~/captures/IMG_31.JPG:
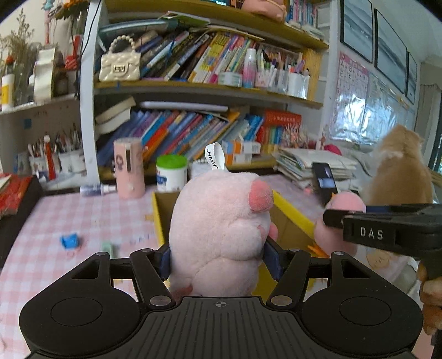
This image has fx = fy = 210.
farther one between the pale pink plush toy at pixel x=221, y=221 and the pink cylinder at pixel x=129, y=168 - the pink cylinder
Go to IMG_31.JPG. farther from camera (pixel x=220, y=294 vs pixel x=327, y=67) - pixel x=327, y=67
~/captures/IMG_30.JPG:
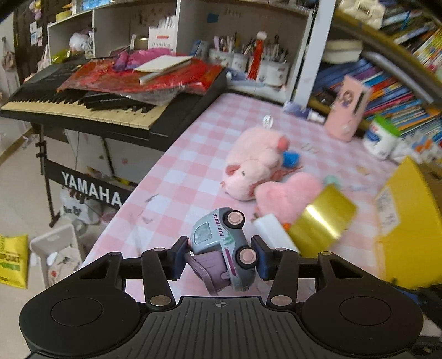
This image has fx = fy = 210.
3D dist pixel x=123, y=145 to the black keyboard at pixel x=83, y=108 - 0.550 m
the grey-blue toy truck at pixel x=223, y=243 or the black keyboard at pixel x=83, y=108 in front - the grey-blue toy truck
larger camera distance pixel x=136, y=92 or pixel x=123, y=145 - pixel x=123, y=145
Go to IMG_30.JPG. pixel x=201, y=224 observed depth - 0.136 m
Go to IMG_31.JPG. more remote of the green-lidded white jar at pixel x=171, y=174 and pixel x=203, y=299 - the green-lidded white jar at pixel x=171, y=174
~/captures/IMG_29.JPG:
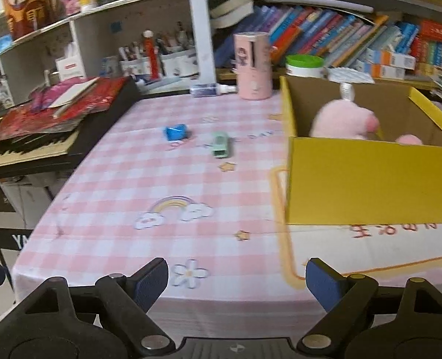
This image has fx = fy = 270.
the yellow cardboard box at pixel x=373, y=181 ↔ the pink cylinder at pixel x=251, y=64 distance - 0.436 m
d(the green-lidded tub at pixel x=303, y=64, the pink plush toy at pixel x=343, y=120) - 0.373 m
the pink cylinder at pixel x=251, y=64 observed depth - 0.593 m
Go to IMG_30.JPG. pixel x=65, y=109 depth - 0.387 m
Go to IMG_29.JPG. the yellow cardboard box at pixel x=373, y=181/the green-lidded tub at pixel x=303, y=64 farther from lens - the green-lidded tub
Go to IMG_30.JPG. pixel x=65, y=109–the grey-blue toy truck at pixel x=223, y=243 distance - 0.542 m
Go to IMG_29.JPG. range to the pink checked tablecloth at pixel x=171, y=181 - 0.413 m
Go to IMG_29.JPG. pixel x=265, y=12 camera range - 0.658 m
